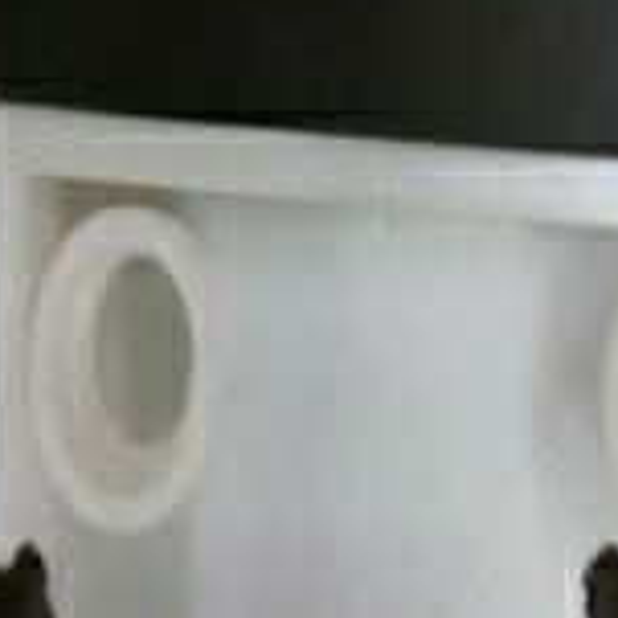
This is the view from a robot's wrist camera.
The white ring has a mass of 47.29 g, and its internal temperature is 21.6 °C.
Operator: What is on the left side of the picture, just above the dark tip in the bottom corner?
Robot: It is a white oval ring with an opening in its middle.
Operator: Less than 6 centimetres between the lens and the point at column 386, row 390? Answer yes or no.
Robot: no
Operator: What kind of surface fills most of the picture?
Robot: A plain, pale whitish surface
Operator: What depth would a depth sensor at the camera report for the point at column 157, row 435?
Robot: Looks like 14.3 centimetres.
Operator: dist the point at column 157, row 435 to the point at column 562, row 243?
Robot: It's about 9.3 centimetres.
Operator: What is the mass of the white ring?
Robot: The white ring has a mass of 47.29 g.
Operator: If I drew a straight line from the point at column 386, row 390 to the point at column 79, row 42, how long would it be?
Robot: I'd say 8.0 centimetres.
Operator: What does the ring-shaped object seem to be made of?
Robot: It seems to be made of smooth white plastic.
